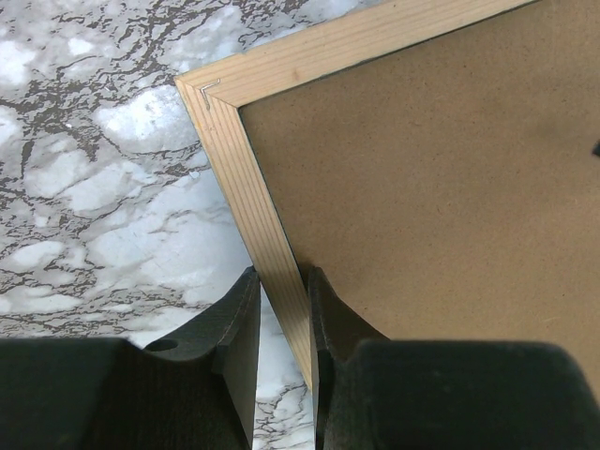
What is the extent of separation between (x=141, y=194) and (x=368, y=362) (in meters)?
0.132

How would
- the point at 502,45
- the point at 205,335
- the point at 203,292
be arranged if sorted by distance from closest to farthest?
the point at 205,335, the point at 502,45, the point at 203,292

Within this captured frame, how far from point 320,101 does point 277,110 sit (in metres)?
0.016

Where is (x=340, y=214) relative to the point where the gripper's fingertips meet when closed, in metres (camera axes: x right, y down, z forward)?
(0.022, -0.025, 0.001)

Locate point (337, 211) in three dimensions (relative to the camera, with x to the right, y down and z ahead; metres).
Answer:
(0.014, -0.007, 0.150)

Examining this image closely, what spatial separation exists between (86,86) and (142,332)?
0.106 metres

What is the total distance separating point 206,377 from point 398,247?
11.1 centimetres

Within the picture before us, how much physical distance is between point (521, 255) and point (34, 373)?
0.607 feet

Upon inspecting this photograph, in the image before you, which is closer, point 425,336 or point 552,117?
point 552,117

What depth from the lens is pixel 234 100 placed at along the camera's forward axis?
0.406ft

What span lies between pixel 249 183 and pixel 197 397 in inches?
3.36

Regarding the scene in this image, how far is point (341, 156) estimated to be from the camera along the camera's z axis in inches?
5.60

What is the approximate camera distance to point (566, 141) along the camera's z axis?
0.153m

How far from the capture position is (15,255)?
14.8cm

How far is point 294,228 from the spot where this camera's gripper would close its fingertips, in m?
0.020

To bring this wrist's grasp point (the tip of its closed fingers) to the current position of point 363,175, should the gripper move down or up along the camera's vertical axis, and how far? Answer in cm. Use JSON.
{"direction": "up", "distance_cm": 4.0}

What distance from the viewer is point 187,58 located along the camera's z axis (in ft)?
0.430

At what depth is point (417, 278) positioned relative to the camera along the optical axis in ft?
0.543

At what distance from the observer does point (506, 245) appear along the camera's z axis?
0.544ft

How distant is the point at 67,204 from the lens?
0.472 ft

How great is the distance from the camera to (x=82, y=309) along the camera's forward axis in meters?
0.161

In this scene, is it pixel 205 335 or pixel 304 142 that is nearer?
pixel 205 335

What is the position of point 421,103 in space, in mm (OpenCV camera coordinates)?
(45, -48, 140)

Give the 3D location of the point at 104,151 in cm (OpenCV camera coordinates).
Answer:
(-7.6, -3.0, 13.9)

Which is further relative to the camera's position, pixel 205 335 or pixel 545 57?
pixel 545 57

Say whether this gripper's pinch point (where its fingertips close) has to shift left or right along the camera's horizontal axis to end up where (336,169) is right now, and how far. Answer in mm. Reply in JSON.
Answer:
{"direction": "right", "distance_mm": 20}

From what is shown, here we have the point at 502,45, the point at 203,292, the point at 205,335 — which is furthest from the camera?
the point at 203,292
